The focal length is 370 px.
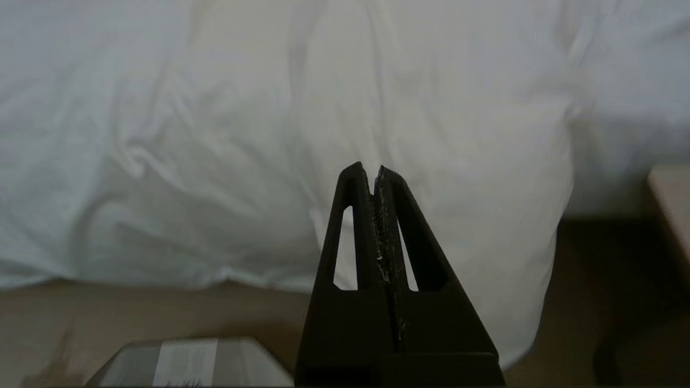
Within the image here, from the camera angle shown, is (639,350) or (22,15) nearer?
(22,15)

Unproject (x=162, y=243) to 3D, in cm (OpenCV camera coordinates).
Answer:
(-29.8, 8.1, 60.8)

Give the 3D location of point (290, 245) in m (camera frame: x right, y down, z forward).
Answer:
(-0.086, 0.080, 0.585)

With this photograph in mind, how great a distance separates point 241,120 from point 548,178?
374 millimetres

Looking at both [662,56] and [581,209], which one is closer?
[662,56]

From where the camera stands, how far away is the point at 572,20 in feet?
1.363

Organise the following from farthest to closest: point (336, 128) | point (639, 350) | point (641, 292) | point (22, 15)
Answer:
point (641, 292)
point (639, 350)
point (22, 15)
point (336, 128)

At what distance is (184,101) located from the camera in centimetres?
48.3

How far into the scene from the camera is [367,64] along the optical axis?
0.421m

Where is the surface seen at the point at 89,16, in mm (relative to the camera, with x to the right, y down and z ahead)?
(-370, -256, 536)

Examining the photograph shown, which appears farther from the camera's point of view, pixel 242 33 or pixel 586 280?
pixel 586 280

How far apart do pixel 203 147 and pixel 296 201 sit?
0.471ft

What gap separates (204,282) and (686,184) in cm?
74.2

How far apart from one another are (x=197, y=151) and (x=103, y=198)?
16.7 cm

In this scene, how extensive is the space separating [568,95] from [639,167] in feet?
0.639

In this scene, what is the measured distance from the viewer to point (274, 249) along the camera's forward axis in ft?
1.966

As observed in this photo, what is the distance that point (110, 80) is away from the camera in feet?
1.665

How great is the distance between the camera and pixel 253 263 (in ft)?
2.131

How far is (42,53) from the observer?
522mm

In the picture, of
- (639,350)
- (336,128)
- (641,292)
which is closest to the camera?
(336,128)

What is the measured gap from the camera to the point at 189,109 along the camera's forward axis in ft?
1.583

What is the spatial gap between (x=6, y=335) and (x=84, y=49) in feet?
2.690

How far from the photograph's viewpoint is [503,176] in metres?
0.421
